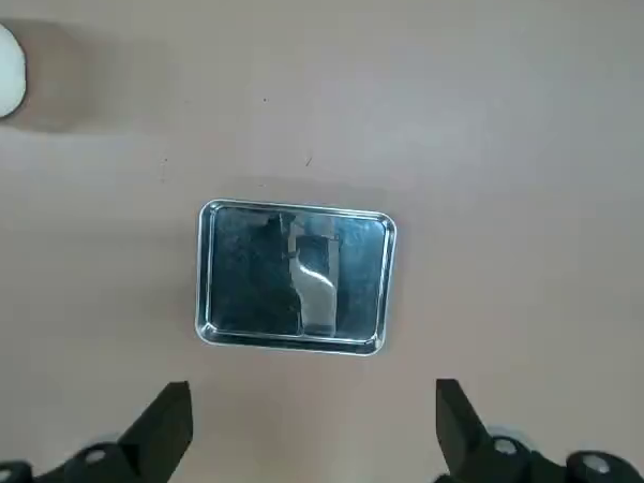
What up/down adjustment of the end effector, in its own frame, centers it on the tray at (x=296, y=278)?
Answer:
Down: 5.2 cm
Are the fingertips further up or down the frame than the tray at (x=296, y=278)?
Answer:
Down
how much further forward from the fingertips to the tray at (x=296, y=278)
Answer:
42.0 cm
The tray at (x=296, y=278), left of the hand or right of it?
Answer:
Left
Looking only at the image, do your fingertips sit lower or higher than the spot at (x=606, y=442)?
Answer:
Higher
